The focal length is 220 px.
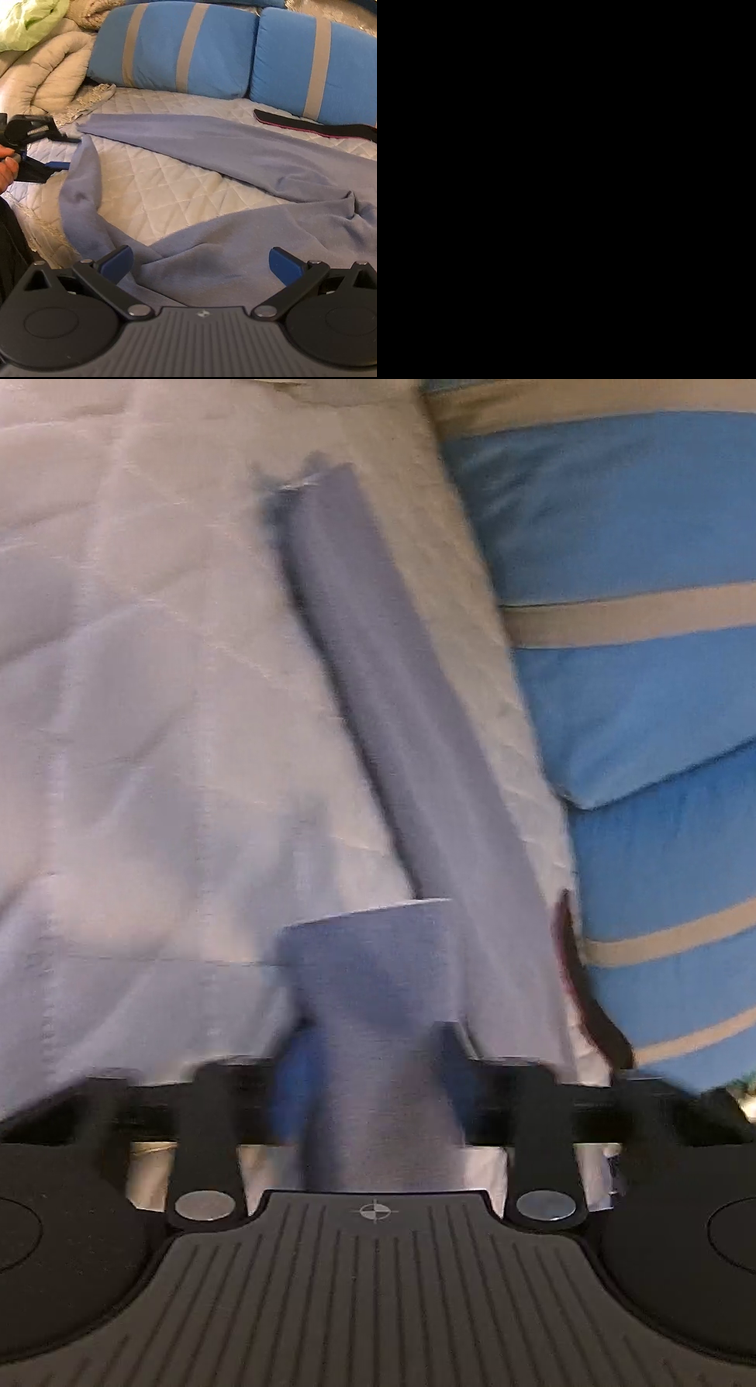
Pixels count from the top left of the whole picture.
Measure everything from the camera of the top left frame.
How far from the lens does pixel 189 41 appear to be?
1.785ft

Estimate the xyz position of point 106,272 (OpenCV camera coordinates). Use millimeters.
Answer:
(-40, 40, 94)

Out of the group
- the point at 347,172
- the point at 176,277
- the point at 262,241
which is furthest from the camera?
the point at 347,172

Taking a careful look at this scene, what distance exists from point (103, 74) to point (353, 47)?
0.804 meters

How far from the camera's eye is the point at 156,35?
557mm

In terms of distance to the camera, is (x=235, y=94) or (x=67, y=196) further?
(x=235, y=94)

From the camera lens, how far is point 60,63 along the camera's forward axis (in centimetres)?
56.0

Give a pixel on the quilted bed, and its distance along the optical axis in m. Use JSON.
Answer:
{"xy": [157, 185], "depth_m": 0.323}

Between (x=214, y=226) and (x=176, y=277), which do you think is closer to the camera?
(x=176, y=277)

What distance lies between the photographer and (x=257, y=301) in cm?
18.8

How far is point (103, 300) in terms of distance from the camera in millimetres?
62

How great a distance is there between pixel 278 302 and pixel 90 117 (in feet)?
1.970

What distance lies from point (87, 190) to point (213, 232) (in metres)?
0.172

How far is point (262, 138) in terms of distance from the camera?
16.34 inches

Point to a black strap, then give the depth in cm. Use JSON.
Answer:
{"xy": [319, 127], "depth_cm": 46.3}

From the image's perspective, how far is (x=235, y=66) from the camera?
0.542 m

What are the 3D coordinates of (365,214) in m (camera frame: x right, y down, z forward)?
(0.254, 0.035, 0.232)

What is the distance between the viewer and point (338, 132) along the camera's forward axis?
441mm

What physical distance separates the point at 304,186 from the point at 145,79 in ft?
1.953
